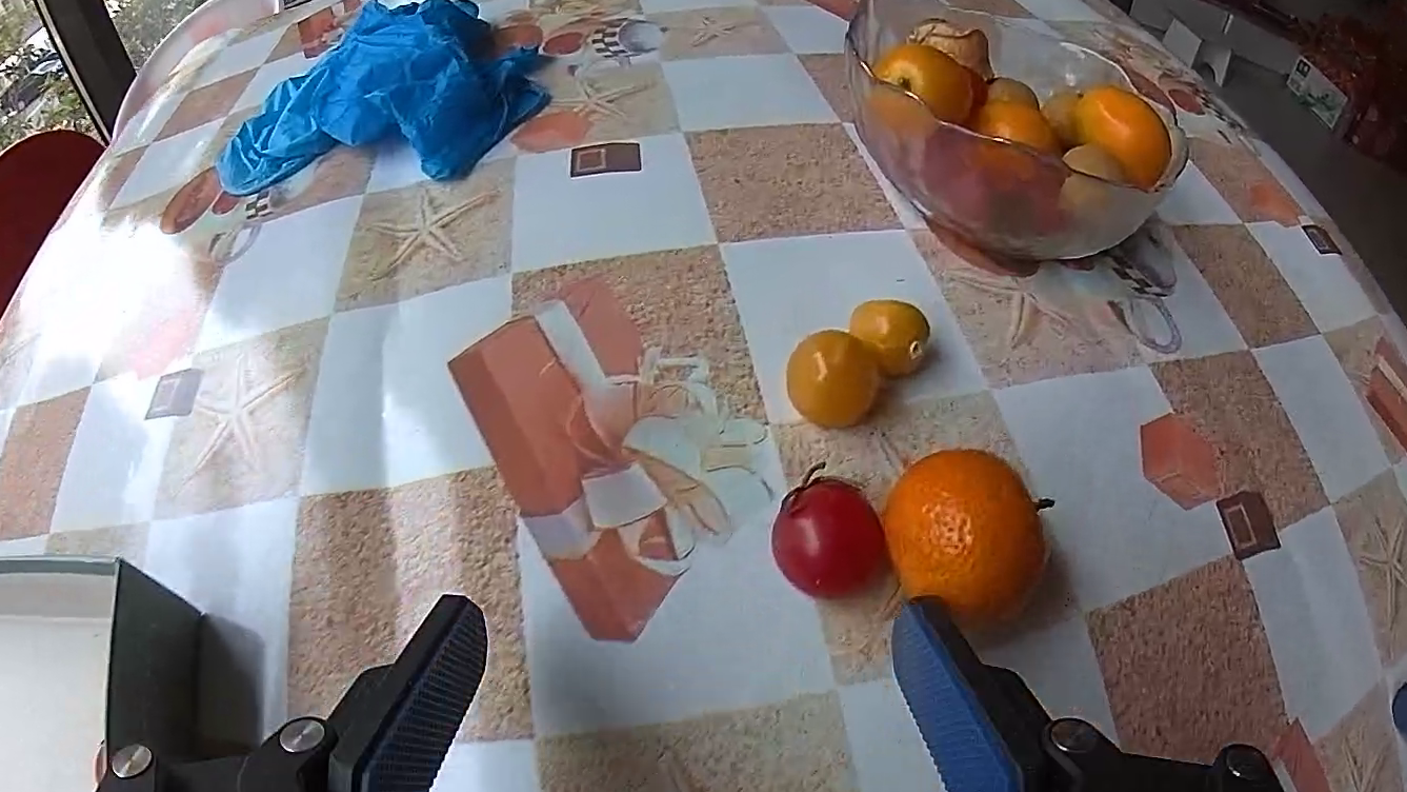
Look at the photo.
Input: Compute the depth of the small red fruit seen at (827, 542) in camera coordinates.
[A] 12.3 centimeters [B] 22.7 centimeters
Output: A
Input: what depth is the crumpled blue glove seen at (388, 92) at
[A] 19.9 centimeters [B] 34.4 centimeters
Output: A
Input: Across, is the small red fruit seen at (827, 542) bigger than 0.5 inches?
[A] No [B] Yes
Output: B
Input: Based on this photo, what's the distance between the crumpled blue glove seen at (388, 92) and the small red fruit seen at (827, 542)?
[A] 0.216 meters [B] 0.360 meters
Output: A
